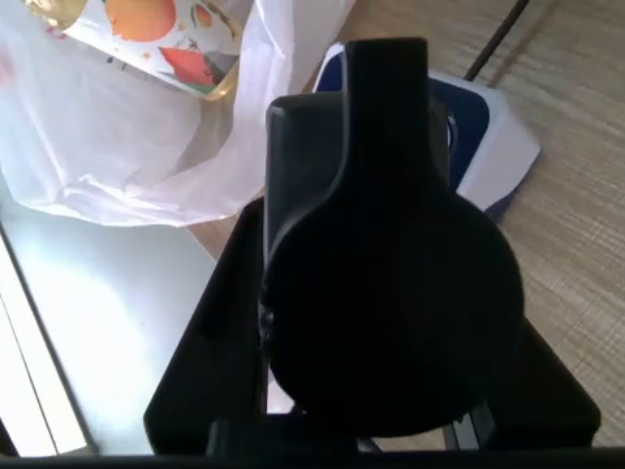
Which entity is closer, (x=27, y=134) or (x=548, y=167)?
(x=548, y=167)

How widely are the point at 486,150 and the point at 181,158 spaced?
0.778ft

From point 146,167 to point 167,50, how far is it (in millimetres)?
84

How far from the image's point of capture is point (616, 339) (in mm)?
178

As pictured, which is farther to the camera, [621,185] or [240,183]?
[240,183]

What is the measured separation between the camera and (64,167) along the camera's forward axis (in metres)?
0.316

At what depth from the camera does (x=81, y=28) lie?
25.3 cm

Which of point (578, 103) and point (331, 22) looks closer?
point (578, 103)

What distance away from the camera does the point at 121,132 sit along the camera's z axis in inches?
13.15

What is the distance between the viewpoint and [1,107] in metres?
0.299

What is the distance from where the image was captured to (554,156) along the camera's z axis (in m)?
0.202

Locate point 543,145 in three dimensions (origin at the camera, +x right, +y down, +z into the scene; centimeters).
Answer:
(11.1, -4.3, 20.6)

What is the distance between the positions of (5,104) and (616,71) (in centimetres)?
37.7

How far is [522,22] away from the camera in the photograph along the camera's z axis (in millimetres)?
221

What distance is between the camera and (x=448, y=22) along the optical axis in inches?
9.61

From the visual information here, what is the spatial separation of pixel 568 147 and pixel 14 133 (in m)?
0.359

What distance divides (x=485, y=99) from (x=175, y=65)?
22.6cm

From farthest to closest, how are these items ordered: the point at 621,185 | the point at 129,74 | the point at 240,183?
the point at 129,74 > the point at 240,183 > the point at 621,185

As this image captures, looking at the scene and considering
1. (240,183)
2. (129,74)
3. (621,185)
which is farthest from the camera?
(129,74)

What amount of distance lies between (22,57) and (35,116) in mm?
41

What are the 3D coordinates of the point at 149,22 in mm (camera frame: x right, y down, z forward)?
(-107, -138, 272)

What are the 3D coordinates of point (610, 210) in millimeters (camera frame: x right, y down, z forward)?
(129, -10, 187)

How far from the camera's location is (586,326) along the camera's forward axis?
184 millimetres
